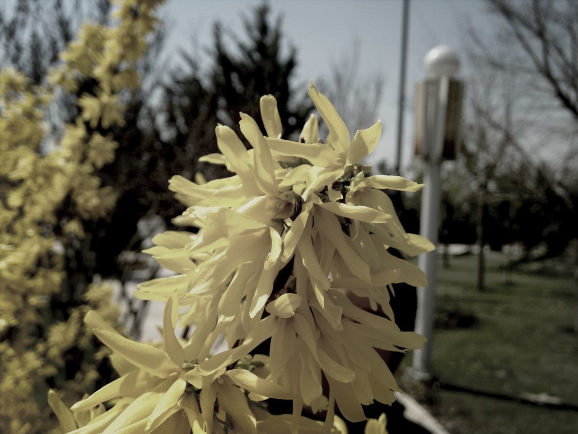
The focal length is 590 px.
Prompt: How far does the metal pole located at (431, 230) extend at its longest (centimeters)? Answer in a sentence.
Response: The length of the metal pole located at (431, 230) is about 224.5cm.

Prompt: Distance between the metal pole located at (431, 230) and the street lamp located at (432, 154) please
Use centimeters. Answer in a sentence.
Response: Between the metal pole located at (431, 230) and the street lamp located at (432, 154), the distance is 56.5cm.

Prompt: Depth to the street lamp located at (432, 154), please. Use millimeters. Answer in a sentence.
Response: The estimated depth of the street lamp located at (432, 154) from the camera is 4361mm.

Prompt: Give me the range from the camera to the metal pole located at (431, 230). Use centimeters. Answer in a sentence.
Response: The camera sees the metal pole located at (431, 230) at a depth of 440.7cm.

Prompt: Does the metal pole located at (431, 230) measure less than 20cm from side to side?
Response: yes

